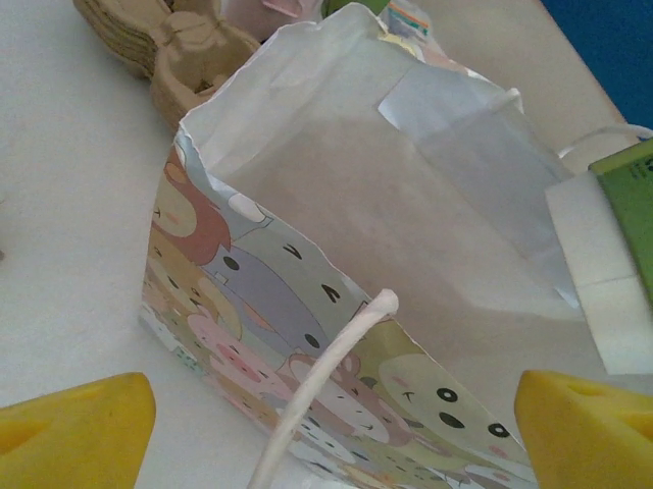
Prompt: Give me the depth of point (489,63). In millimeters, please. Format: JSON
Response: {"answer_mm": 681}

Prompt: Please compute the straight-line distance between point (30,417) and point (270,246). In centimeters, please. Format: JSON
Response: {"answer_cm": 6.2}

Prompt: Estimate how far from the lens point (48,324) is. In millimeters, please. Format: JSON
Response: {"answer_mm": 289}

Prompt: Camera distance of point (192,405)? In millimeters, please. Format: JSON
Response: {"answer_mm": 314}

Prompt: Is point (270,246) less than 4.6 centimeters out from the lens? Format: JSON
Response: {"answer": false}

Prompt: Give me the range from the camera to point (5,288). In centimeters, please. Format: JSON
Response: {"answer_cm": 28.5}

